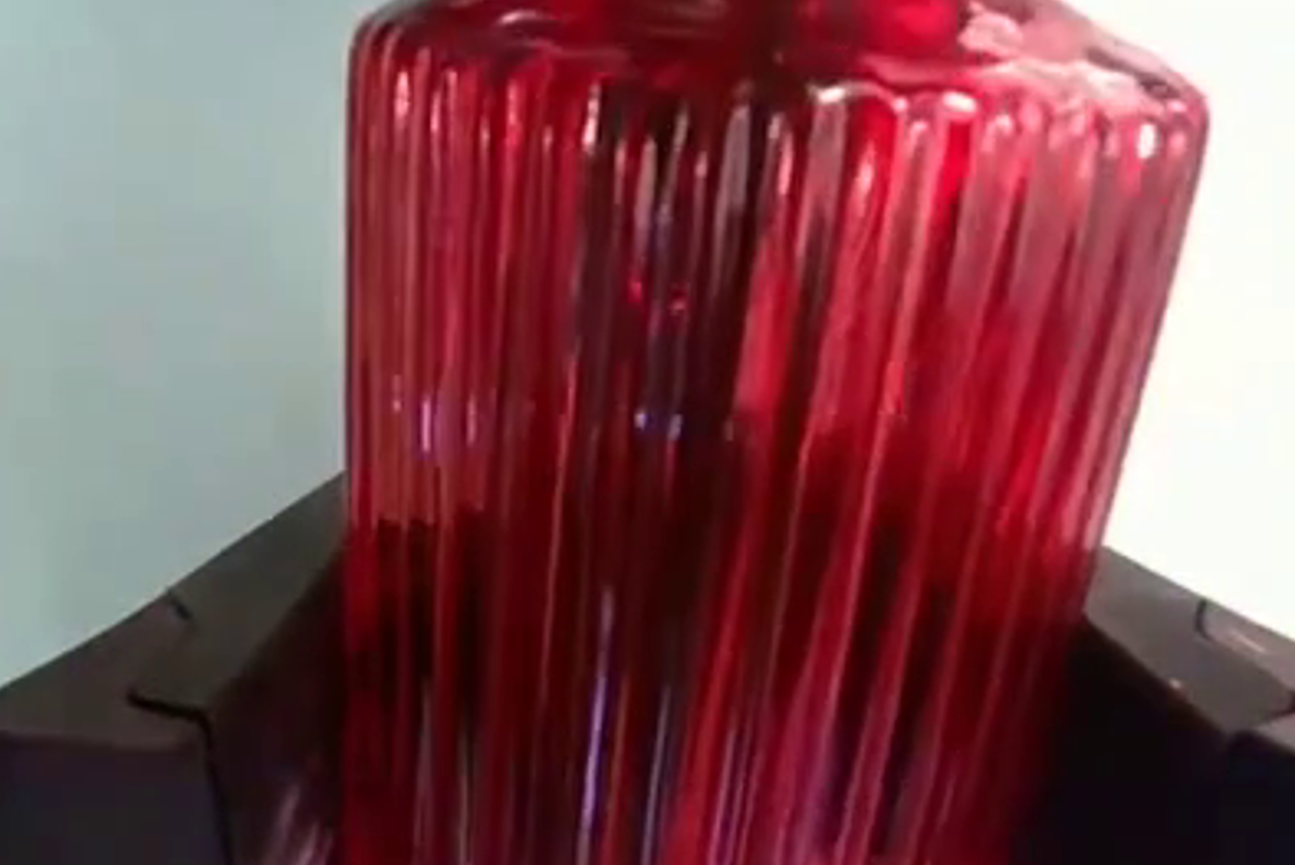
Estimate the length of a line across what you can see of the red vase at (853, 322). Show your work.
Real size ≈ 5.2 cm
Opposite edges: (351, 318), (1156, 326)
Size in the image = √((1156 - 351)² + (326 - 318)²) = 805 px
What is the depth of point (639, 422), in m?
0.062
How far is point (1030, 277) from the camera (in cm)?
6.1
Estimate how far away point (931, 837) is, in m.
0.072
